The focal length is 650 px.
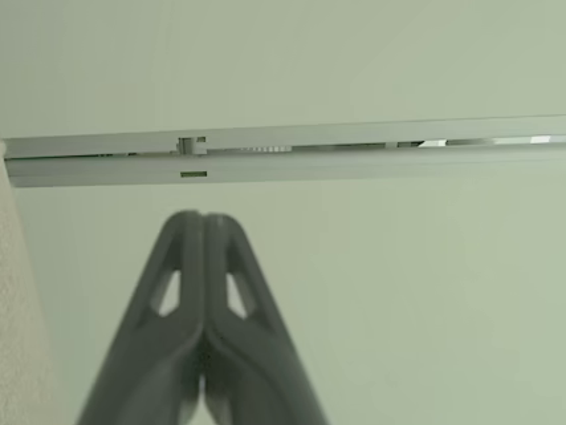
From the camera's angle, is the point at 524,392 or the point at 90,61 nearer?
the point at 90,61

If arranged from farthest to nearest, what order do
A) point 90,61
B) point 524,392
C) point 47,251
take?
point 524,392 → point 47,251 → point 90,61

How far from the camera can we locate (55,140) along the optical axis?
31.43 inches

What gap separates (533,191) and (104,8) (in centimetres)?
59.4

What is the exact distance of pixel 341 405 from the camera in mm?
1056

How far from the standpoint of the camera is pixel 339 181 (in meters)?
0.867

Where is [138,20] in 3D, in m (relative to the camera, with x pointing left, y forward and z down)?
(0.167, 0.732, -0.223)

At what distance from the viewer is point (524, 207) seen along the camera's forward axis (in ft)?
2.993

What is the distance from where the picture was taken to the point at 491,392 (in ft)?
3.537

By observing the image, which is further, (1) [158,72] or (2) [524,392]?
(2) [524,392]

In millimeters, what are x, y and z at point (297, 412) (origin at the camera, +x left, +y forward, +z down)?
(-1, 71, 21)

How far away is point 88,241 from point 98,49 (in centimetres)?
27.3

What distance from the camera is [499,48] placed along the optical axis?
0.792 metres

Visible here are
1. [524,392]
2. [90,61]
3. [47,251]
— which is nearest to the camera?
[90,61]

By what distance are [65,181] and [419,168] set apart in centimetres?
46.1

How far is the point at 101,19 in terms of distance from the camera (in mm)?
727

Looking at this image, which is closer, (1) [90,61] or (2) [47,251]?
(1) [90,61]

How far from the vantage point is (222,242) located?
0.096 m

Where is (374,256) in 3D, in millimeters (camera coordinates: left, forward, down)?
(-123, 932, 61)

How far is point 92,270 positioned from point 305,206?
314 millimetres

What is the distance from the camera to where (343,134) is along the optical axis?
0.836 metres

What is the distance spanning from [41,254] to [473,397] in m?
0.704

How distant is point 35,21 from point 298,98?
32.8 cm
